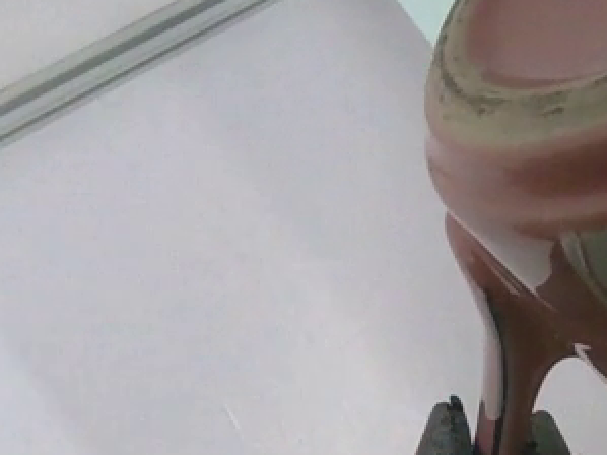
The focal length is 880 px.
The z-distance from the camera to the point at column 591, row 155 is 3.4 in.
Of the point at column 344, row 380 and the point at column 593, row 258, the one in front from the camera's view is the point at column 593, row 258.
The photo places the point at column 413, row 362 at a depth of 31.4 in.
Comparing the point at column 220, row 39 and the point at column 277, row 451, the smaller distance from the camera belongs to the point at column 277, row 451.
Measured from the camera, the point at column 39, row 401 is 30.8 in away.
